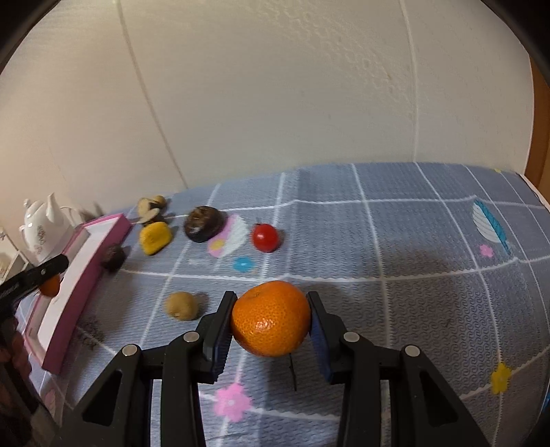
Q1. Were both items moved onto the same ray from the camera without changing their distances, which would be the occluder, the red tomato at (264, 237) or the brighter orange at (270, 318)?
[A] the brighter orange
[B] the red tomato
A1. [A] the brighter orange

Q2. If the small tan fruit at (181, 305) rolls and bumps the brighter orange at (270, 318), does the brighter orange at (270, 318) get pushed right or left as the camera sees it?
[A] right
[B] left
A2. [A] right

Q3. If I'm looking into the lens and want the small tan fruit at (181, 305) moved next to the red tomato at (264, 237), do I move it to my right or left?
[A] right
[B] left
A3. [B] left

